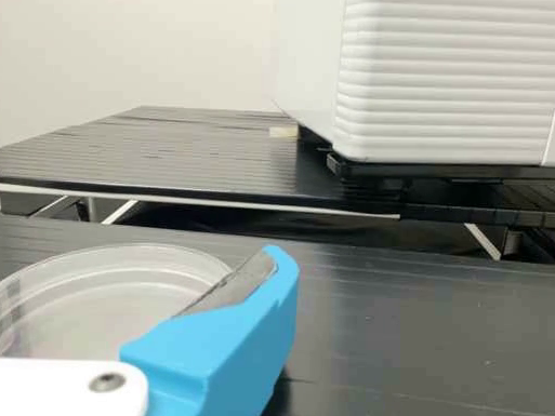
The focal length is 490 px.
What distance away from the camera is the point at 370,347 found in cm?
18.4

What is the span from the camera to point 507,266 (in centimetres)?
26.2

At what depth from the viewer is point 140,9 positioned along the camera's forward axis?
0.946 metres

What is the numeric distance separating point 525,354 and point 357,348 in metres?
0.062

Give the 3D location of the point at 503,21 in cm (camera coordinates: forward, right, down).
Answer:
(28.9, 13.1, -10.8)

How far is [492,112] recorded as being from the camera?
30.7 cm

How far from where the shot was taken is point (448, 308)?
216mm

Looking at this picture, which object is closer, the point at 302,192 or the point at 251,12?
the point at 302,192

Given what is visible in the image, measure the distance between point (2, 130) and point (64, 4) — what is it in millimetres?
310

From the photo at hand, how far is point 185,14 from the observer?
3.088 ft

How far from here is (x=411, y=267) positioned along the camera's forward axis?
25.4 cm

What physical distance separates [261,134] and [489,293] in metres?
0.483

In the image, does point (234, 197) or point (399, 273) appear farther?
point (234, 197)

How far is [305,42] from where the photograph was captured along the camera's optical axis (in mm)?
447

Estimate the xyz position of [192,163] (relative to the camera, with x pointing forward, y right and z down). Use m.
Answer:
(0.486, -0.086, -0.045)

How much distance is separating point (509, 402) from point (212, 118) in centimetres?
73.1

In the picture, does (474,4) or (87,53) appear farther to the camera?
(87,53)
